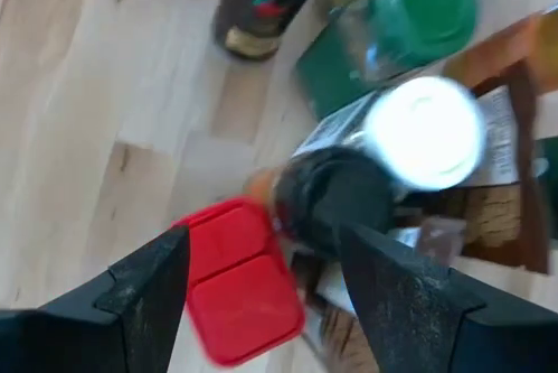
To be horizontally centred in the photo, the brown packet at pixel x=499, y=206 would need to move left.
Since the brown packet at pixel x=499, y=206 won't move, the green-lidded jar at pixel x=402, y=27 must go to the right in the image to meet it.
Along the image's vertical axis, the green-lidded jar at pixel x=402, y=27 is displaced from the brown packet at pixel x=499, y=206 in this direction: up.
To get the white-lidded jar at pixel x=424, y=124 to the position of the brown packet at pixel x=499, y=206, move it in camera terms 4 centimetres right, 3 centimetres down and 1 centimetre forward.
